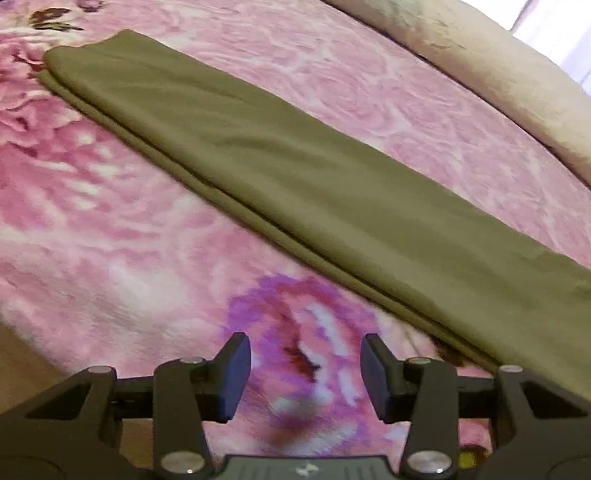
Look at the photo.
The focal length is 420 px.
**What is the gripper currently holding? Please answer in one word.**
Nothing

**Find the difference in distance from the camera, pixel [306, 119] versus the bed at [100, 241]. (Unit: cm) No need to be exact. Answer in JSON.**
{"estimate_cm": 13}

**How much distance separates the camera from the point at [455, 39]? (Unit: cm) No need to be exact. Answer in JSON.**
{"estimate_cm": 67}

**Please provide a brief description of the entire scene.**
A long, folded piece of olive-green fabric lies across a surface covered with pink patterned cloth. A beige, padded-looking form runs along the upper right, and a brown area is visible at the lower left. Black gripper fingers extend into view from the bottom edge.

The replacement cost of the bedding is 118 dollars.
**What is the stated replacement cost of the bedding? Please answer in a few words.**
118 dollars

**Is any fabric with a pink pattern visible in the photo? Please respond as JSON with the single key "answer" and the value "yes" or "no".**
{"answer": "yes"}

